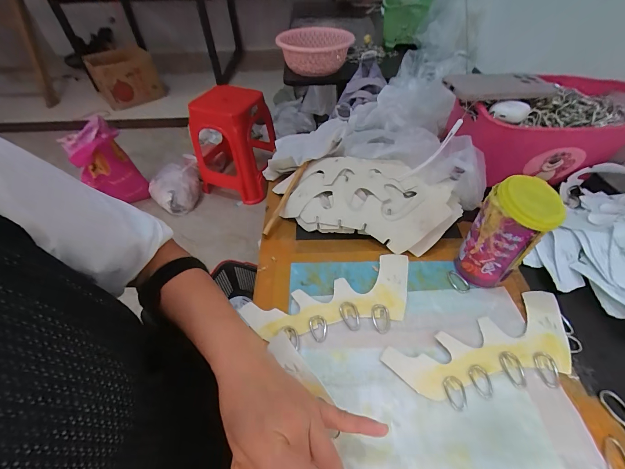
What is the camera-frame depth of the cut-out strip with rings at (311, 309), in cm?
35.3
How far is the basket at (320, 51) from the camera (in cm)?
83.2
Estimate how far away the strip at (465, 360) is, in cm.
31.2
